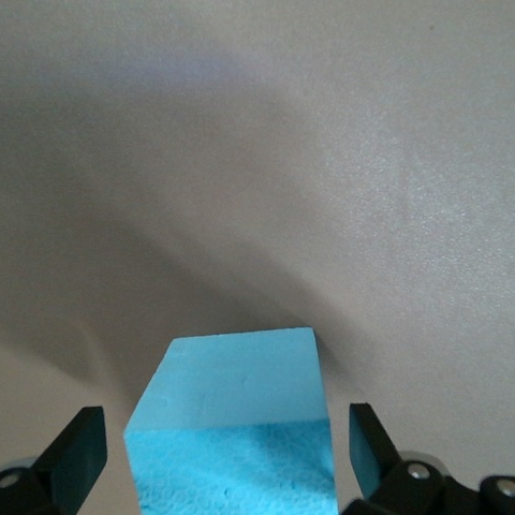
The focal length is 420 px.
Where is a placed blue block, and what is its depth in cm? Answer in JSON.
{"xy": [227, 437], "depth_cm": 11.4}
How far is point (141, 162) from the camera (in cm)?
15.7
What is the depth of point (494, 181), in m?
0.15
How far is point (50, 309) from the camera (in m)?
0.17
